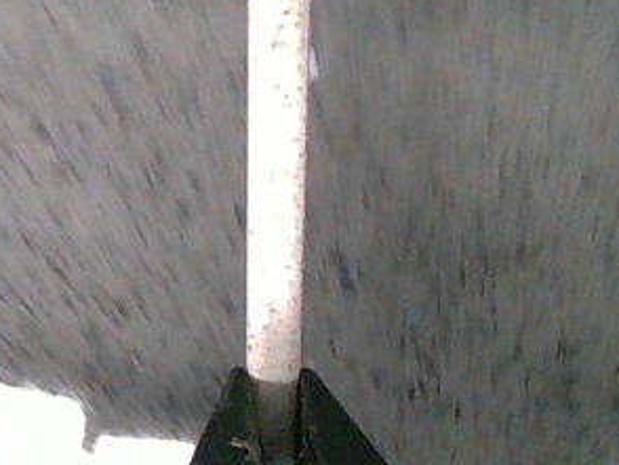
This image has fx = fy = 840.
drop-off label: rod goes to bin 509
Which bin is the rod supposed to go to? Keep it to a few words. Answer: Bin 509
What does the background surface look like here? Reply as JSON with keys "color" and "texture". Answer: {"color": "dark grey", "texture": "rough, speckled"}
Need depth of the point at 72,268 from the camera. In cm, please. Answer: 15.8cm
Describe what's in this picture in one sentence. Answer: A pale, speckled rod runs from the top of the frame down to dark gripper-like jaws at the bottom, over a blurry dark grey surface with a bright white patch at lower left.
What's the z-distance of the point at 424,15 from the camera, in cm? Answer: 15.7cm
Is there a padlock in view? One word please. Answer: No
What depth does the camera see the stick at 278,49 at, in cm? Answer: 8.3cm
Does the point at 203,287 fall at a range of less than 30cm from the camera? True or false? Answer: True
